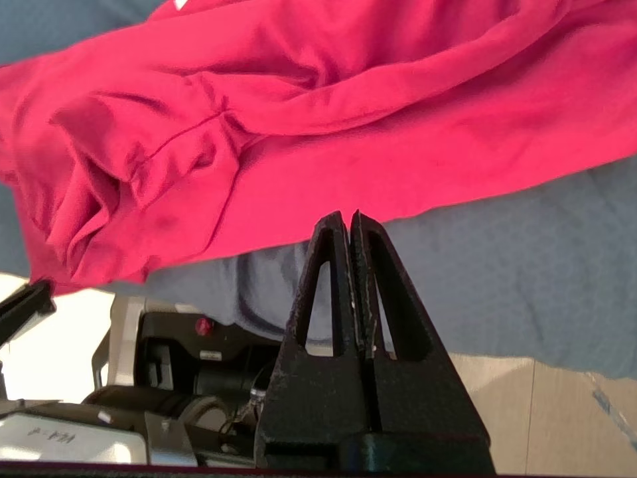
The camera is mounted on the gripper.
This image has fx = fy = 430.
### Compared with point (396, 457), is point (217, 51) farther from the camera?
Yep

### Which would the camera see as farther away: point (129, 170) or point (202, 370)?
point (202, 370)

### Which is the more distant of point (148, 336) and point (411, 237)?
point (148, 336)

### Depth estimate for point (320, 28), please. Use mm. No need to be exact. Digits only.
207

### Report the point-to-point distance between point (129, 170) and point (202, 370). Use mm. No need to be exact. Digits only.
617

